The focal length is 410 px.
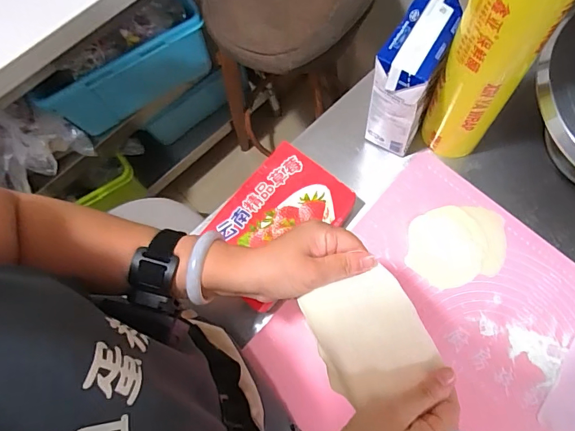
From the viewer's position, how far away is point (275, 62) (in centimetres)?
83.2

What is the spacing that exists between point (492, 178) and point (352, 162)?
20.3cm

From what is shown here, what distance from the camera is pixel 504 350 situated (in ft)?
1.593

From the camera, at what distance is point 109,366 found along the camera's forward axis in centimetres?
25.6

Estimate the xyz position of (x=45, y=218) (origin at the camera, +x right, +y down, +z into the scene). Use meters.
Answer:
(-0.192, 0.004, 0.360)

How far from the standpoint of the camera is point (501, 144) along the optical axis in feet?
1.864

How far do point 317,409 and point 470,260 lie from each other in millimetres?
281

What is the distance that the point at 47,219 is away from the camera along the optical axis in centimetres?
36.1

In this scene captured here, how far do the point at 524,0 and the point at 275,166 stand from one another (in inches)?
12.96

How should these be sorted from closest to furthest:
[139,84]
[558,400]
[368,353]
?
[368,353], [558,400], [139,84]

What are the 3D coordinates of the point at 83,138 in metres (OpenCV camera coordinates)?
(-0.432, -0.162, 0.965)

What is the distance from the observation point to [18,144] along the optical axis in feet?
2.777

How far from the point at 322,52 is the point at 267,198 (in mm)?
371

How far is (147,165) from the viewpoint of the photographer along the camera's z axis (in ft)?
4.495

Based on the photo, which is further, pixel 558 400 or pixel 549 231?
pixel 549 231

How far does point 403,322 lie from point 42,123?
902 mm

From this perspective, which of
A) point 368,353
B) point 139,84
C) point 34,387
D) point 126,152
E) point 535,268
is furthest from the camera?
point 126,152

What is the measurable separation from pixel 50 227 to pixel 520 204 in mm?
553

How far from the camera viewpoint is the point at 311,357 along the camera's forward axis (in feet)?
1.721

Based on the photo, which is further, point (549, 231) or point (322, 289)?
point (549, 231)

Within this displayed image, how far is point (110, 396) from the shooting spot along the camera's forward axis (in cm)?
25.1

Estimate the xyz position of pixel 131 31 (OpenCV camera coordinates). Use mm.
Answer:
(-327, -393, 961)

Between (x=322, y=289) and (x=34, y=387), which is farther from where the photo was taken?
(x=322, y=289)
